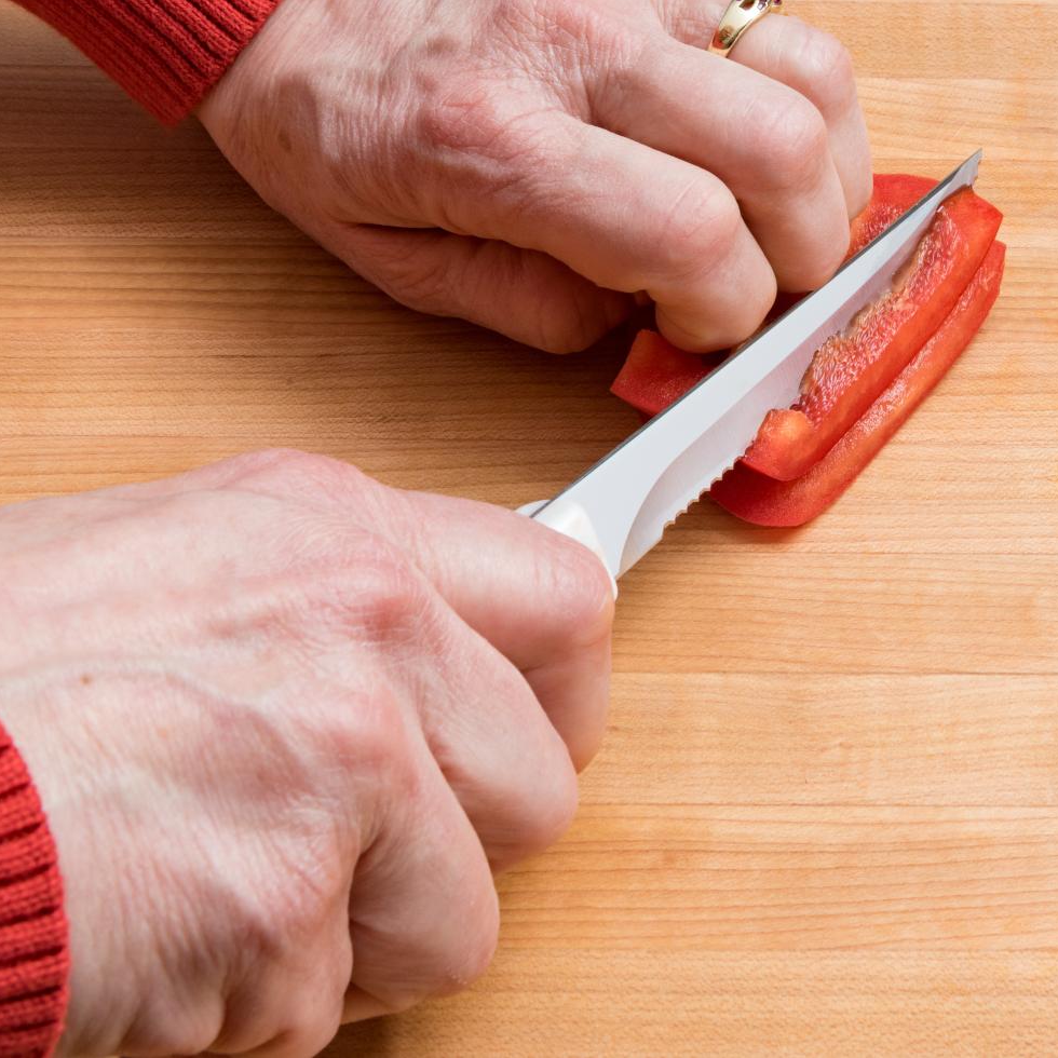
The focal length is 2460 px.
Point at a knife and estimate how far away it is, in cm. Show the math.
Location: (726, 404)
Edges: (579, 542), (976, 166)
Apparent size = √((976 - 579)² + (542 - 166)²) = 547 px
Physical size ≈ 10.2 cm
Distance = focal length · physical size / apparent size = 2460 · 10.2 / 547 = 45.9 cm
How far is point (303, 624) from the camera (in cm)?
37.8
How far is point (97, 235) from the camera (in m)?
0.518
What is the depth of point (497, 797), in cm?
39.4
